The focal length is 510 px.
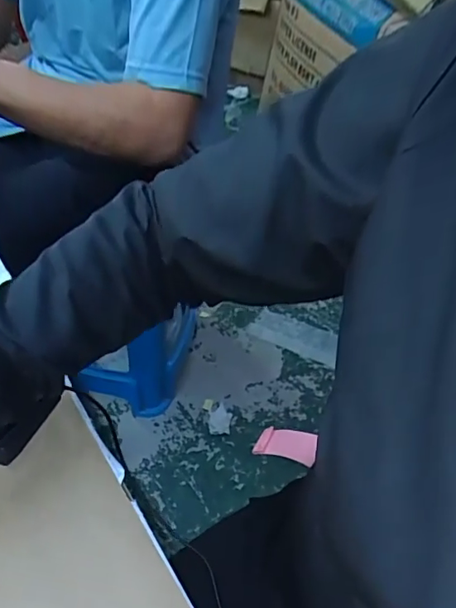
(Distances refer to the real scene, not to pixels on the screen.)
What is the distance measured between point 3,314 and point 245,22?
71.92 inches

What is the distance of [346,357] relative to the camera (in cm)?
25.6

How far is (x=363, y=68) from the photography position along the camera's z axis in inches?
11.51

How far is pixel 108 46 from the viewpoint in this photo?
2.540ft

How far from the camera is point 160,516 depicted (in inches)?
41.78

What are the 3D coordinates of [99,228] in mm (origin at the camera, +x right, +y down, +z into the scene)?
(-87, -43, 351)

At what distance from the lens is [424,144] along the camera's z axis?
0.779 feet

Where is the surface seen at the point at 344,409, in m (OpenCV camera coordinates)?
(0.054, 0.054, 0.252)

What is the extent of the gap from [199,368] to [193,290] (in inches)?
39.05

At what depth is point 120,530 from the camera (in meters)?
0.355

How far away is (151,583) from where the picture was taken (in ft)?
1.090

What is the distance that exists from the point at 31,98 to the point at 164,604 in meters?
0.591

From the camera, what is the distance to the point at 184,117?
730 millimetres

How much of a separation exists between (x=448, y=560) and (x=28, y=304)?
0.272m

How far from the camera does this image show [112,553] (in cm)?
34.1

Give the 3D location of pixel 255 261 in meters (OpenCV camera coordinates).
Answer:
(0.012, -0.017, 0.316)

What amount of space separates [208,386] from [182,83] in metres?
0.762
